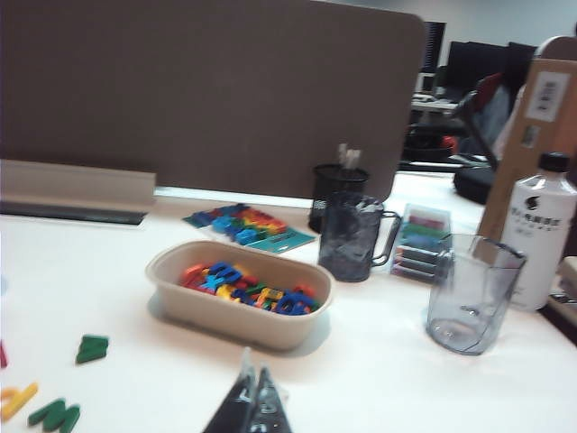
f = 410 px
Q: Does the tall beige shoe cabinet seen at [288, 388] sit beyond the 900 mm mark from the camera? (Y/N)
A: I can't find the tall beige shoe cabinet in this picture.
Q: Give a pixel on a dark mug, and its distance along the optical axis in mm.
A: [352, 238], 505 mm
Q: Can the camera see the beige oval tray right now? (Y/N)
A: Y
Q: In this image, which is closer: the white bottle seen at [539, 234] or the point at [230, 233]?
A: The nearer one is the white bottle seen at [539, 234].
